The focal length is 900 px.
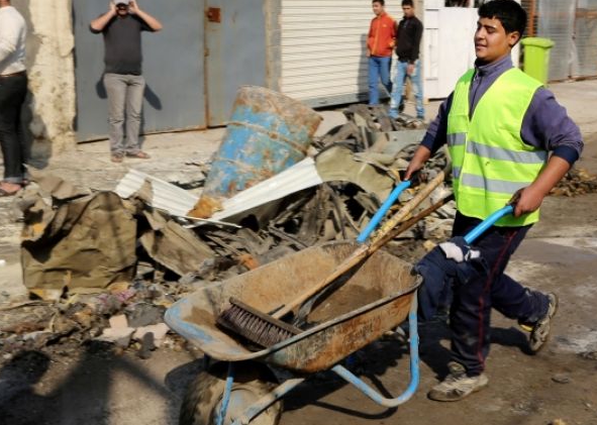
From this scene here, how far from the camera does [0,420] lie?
4425 mm

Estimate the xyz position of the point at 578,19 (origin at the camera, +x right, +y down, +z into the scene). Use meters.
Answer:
(6.38, -4.40, 20.39)

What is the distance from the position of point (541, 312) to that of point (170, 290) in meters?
2.41

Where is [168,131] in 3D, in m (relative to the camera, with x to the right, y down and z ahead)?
(-1.68, -1.04, 11.59)

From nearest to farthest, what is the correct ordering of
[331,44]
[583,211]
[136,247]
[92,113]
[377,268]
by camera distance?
[377,268], [136,247], [583,211], [92,113], [331,44]

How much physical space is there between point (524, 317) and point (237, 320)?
1847mm

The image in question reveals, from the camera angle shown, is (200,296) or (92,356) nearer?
(200,296)

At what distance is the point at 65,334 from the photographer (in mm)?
5269

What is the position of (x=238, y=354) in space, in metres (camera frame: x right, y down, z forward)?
(-0.25, 0.59, 3.70)

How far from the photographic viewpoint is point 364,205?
23.9ft

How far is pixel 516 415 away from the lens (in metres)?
4.54

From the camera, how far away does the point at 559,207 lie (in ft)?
29.4

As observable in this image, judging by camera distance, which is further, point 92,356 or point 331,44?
point 331,44

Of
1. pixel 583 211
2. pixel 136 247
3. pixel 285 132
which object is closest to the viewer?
pixel 136 247

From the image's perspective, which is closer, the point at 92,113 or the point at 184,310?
the point at 184,310

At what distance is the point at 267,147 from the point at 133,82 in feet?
10.0

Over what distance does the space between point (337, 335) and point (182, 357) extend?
1.57 meters

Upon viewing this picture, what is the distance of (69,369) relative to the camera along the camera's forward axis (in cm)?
499

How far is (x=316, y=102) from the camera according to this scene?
14.0 m

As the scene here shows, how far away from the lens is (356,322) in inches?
155

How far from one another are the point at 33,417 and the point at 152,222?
1942 millimetres

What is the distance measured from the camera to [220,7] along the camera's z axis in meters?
12.0

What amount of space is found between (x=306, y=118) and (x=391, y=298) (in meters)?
3.70
